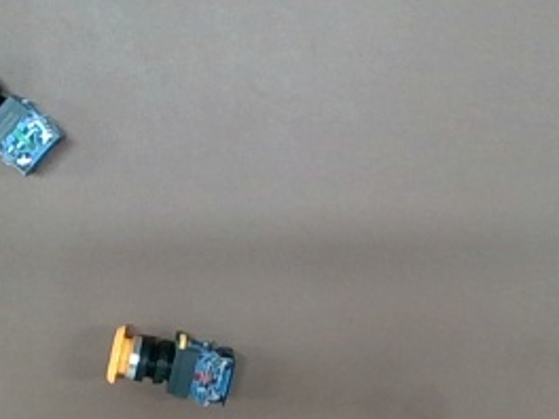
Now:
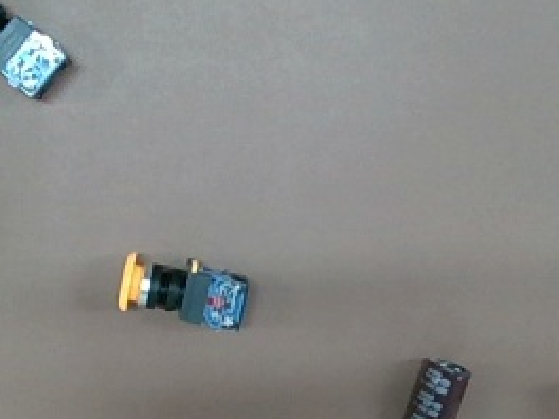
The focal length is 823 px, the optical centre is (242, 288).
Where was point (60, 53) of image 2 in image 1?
[54, 132]
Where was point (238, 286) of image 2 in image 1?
[224, 362]
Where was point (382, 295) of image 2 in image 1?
[366, 370]
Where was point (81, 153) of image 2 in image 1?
[73, 226]
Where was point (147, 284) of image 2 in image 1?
[135, 359]
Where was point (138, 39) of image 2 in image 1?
[132, 116]
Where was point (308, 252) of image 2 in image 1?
[294, 328]
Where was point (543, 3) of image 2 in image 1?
[531, 92]
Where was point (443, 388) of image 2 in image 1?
out of view
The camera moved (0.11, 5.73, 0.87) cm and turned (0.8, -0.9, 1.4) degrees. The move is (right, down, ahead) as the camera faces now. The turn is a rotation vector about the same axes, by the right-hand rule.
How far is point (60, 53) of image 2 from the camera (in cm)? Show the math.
Same point in image 1: (54, 132)
Lens distortion: small
Corrected for the turn = (54, 132) rotated by (-0.8, 0.9, -1.4) degrees = (64, 149)
Disparity in y = 149 - 53 = 96 px
Pixels from centre = 149 - 288 = -139 px
Depth = (focal length * move down - pixels from centre * move ahead) / disparity = (823 * 5.73 - (-139) * 0.87) / 96 = (4715.79 - (-120.93)) / 96 = 4836.72 / 96 = 50.4 cm
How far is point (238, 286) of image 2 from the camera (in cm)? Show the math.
Same point in image 1: (224, 362)
Lens distortion: small
Corrected for the turn = (224, 362) rotated by (-0.8, 0.9, -1.4) degrees = (239, 374)
Disparity in y = 374 - 286 = 88 px
Pixels from centre = 374 - 288 = 86 px
Depth = (focal length * move down - pixels from centre * move ahead) / disparity = (823 * 5.73 - 86 * 0.87) / 88 = (4715.79 - 74.82) / 88 = 4640.97 / 88 = 52.7 cm
